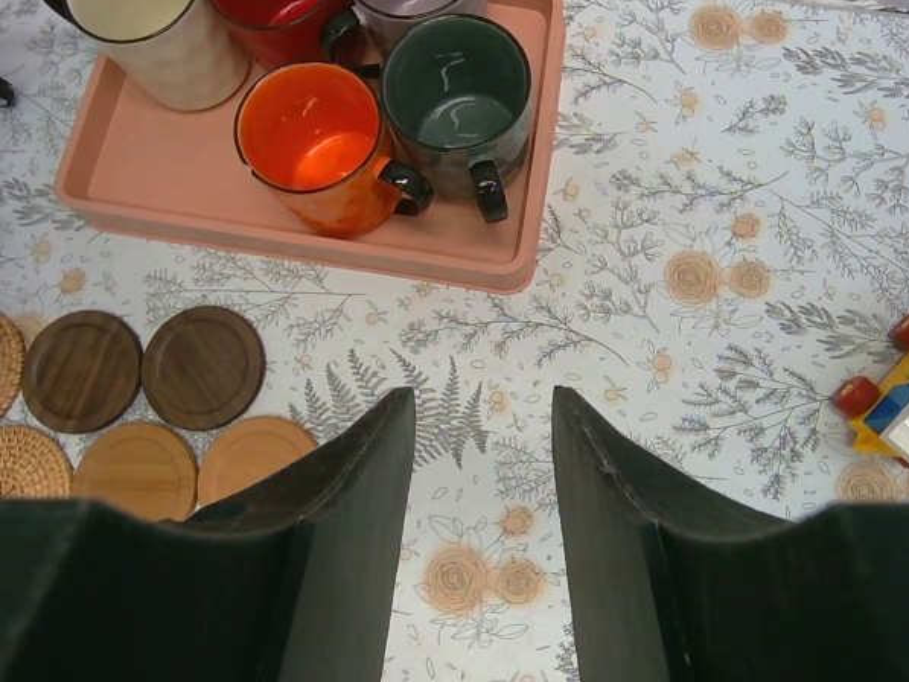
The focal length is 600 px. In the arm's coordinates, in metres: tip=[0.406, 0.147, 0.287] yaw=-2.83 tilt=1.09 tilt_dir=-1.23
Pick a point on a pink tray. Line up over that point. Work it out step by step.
Pink tray: at (149, 171)
Going straight down, the gripper lands at: (510, 435)
Error right in the picture ~ -0.269 m
Error up in the picture ~ 0.193 m
Picture right, in the arm's axes = (cos(yaw), sin(yaw)) = (cos(-2.83), sin(-2.83)) = (-0.952, -0.307)
Picture up, in the arm's axes = (-sin(yaw), cos(yaw)) = (0.307, -0.952)
Move = error right * picture right + error up * picture up = -0.269 * (-0.952, -0.307) + 0.193 * (0.307, -0.952) = (0.315, -0.101) m
Target = tip + move = (0.406, 0.147) + (0.315, -0.101) = (0.721, 0.046) m
Distance to move = sqrt(0.315**2 + (-0.101)**2) = 0.331 m
Lined up before moving (within 0.02 m)? 0.331 >= 0.02, so no
